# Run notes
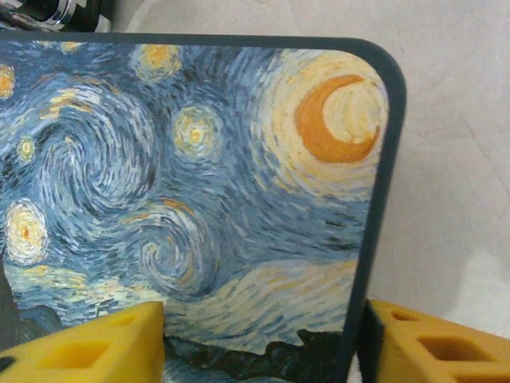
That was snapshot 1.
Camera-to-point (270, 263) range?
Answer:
8.0 cm.
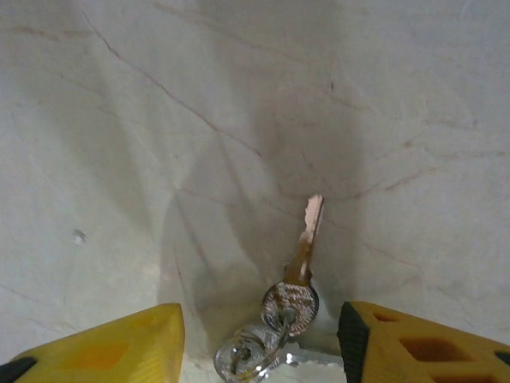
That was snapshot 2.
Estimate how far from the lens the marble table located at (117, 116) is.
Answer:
9.8 cm.
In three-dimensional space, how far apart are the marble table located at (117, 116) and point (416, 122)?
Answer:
8.3 cm.
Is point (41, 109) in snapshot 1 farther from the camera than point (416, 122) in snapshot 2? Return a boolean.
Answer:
True
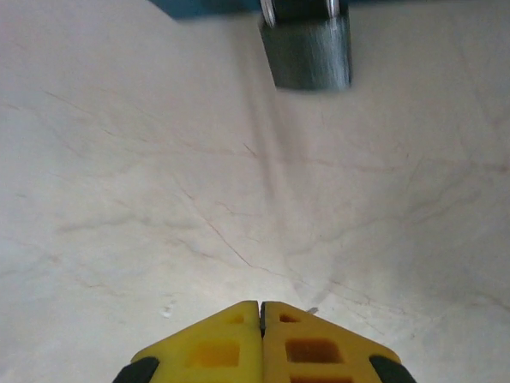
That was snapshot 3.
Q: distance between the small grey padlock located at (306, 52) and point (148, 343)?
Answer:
16.2 cm.
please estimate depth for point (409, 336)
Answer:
12.7 cm.
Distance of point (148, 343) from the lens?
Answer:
17.9 cm.
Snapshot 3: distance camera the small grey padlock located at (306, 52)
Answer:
12.2 cm.
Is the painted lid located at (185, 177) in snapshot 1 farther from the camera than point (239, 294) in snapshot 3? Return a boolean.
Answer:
False
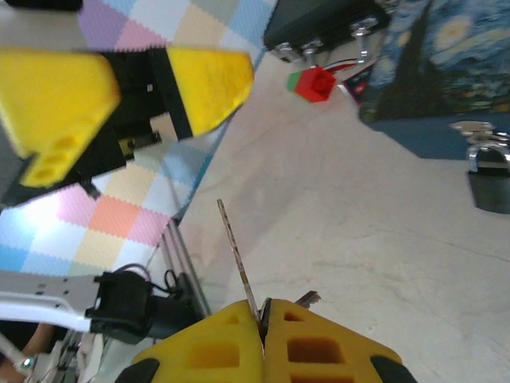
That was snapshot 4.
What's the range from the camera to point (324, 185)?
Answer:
37.9 cm.
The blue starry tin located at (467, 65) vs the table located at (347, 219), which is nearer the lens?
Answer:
The blue starry tin.
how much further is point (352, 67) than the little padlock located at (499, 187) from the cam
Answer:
20.5 cm.
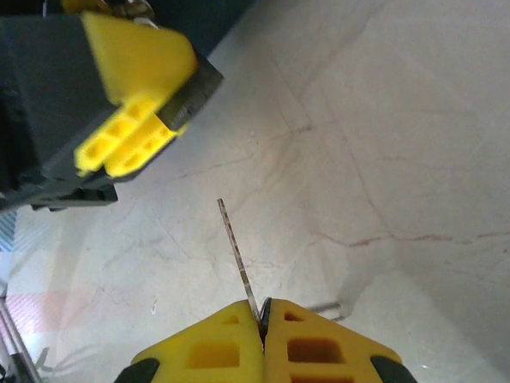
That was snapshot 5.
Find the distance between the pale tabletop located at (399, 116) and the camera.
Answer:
11.7 cm.
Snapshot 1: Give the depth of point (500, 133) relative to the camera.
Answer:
12.4 cm.
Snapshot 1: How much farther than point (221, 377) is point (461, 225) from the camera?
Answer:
4.4 cm.
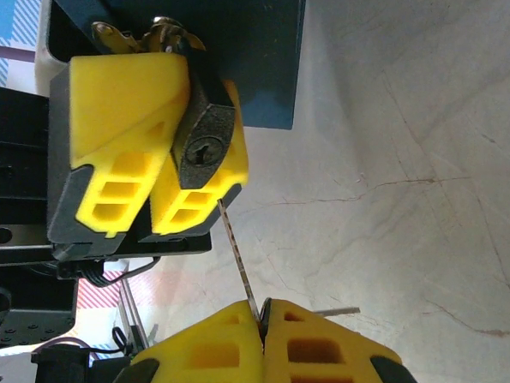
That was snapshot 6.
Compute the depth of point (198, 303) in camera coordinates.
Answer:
32.2 cm.
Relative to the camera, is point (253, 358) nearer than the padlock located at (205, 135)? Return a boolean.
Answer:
True
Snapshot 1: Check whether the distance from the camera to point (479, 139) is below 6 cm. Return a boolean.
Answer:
False
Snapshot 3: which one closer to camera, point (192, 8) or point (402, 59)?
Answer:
Point (402, 59).
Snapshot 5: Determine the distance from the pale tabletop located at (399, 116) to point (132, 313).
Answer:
22.2 cm.
